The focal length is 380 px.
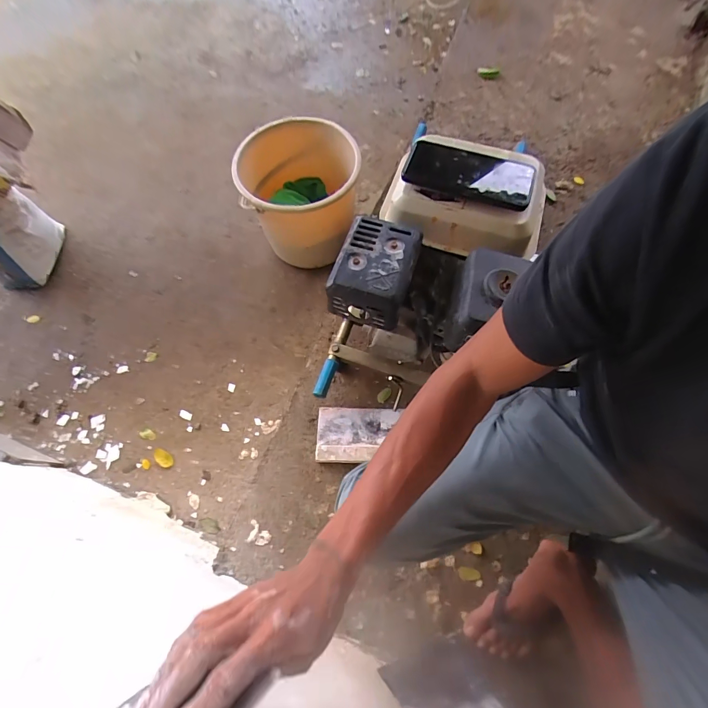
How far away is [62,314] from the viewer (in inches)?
42.91

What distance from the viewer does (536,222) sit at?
1.713 feet

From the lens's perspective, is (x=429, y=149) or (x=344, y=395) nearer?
(x=429, y=149)

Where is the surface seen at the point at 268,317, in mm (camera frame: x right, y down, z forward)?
(-247, -104, 1088)

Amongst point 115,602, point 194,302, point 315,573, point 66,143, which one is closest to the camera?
point 315,573

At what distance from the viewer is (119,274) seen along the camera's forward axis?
1.133 meters

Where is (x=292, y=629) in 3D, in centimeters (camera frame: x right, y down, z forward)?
(-4.5, 20.5, 28.0)

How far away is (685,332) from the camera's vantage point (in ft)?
0.703

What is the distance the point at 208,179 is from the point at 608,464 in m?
1.274

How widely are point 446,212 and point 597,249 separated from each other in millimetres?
333

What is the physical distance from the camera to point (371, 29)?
1593 mm

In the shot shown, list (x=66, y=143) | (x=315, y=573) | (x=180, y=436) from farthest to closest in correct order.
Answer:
1. (x=66, y=143)
2. (x=180, y=436)
3. (x=315, y=573)

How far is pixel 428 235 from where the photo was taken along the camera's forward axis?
54.9cm

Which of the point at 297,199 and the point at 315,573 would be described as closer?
the point at 315,573

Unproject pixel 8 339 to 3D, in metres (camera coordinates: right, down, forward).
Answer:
(-0.982, -0.041, 1.070)

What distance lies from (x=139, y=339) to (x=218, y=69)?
111.1 cm

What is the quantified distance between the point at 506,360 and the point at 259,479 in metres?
0.577

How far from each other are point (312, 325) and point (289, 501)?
510 mm

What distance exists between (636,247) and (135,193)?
58.84 inches

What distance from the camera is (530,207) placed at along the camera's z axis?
508 millimetres

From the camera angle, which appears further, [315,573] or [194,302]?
[194,302]

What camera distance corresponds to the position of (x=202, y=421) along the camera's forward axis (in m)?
0.977

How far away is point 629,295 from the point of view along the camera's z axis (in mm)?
224
